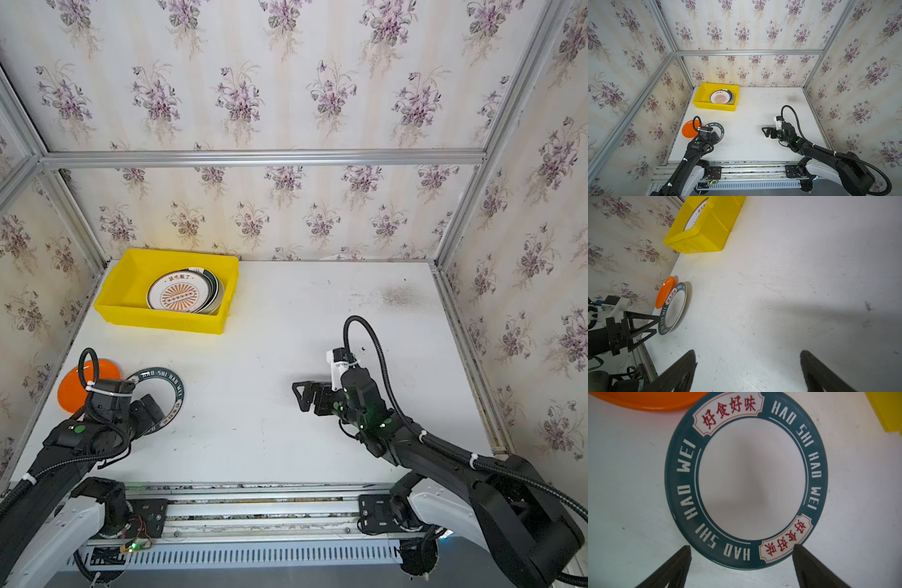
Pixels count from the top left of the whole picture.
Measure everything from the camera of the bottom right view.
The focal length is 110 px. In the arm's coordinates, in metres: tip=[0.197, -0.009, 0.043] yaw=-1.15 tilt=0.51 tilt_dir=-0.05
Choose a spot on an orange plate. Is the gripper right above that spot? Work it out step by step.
Orange plate: at (647, 400)
Going straight down, the gripper lands at: (735, 537)
Error right in the image ≈ -0.076 m
Error up in the image ≈ 0.118 m
Image right, in the arm's axes = (cos(yaw), sin(yaw)) = (cos(-1.15), sin(-1.15)) = (0.408, -0.913)
Image up, in the arm's axes = (-sin(yaw), cos(yaw)) = (0.913, 0.408)
Move = error right × image right + error up × image up = -0.076 × (0.408, -0.913) + 0.118 × (0.913, 0.408) = (0.077, 0.118) m
New position = tip + move = (0.197, -0.009) + (0.077, 0.118) = (0.274, 0.109) m
Distance to move = √(0.077² + 0.118²) = 0.141 m
Lined up (within 0.02 m)? 0.141 ≥ 0.02, so no
